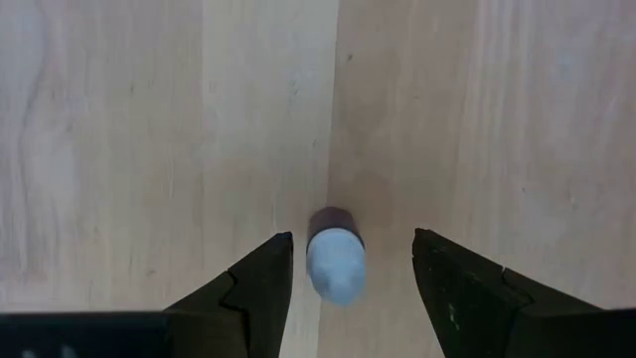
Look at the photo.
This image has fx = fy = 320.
pixel x=53, y=105 distance to camera ... 4 inches.
pixel x=21, y=143 distance from lens ... 4 inches.
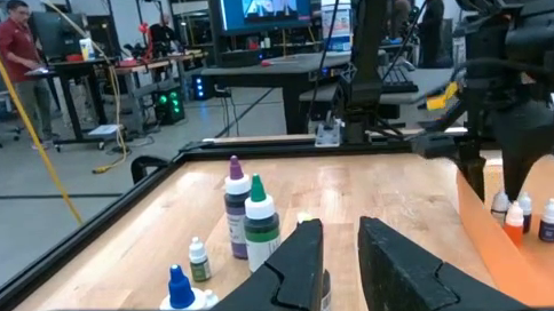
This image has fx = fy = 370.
pixel x=298, y=137 distance to camera ... 35 inches.
pixel x=110, y=165 distance from lens ... 138 inches.
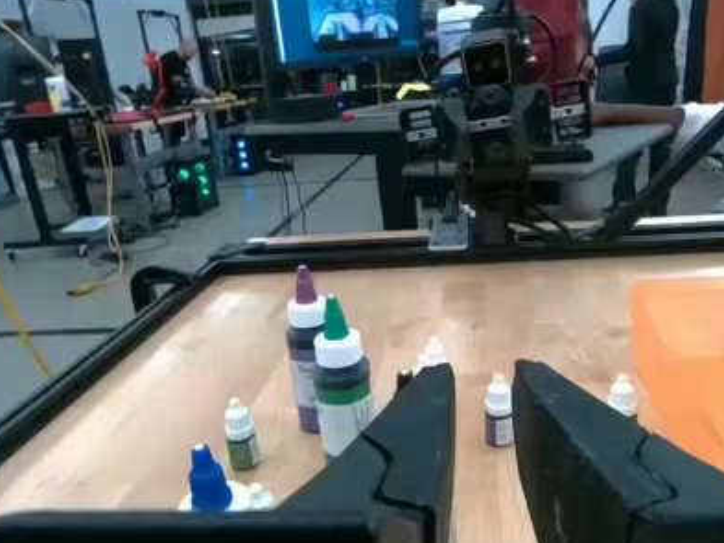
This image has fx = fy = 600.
pixel x=575, y=444 distance to camera ... 3 inches.
pixel x=166, y=0 distance from lens ... 209 inches.
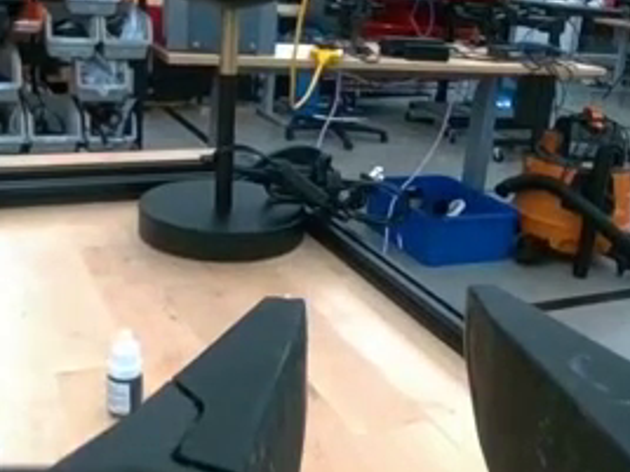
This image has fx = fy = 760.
pixel x=306, y=125 distance to camera ... 156 inches.
pixel x=158, y=313 distance from lens ... 22 inches.
